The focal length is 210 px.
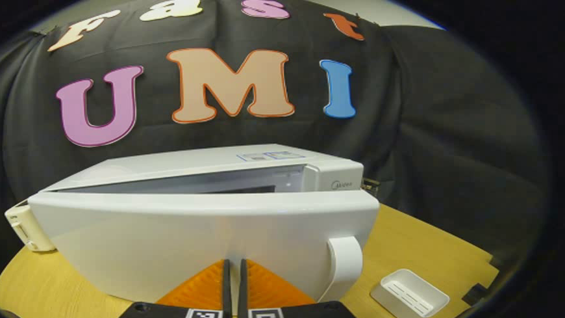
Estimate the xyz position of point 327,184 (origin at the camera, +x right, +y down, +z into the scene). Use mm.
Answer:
(54, 32, 240)

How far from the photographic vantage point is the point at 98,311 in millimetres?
127

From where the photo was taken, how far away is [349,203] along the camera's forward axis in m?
0.142

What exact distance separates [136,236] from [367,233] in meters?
0.183

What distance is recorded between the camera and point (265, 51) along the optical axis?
560mm

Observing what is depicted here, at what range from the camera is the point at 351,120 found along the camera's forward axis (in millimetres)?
722

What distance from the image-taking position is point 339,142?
0.720 meters

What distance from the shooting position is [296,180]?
25.0 centimetres

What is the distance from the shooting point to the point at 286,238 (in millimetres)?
135

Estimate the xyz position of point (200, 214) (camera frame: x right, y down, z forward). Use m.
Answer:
(-0.051, 0.039, 0.117)

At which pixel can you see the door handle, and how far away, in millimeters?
[345, 266], 132 millimeters

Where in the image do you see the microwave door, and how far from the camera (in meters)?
(203, 241), 0.124 meters

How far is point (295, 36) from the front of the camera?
601 mm

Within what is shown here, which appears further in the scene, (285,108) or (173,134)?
(285,108)

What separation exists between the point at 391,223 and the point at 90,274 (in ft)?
2.085

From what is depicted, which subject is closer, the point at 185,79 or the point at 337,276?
the point at 337,276

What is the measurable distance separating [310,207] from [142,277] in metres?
0.173

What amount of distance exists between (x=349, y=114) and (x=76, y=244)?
80.6cm

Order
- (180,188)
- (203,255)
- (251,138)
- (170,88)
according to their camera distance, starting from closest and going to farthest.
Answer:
(203,255), (180,188), (170,88), (251,138)
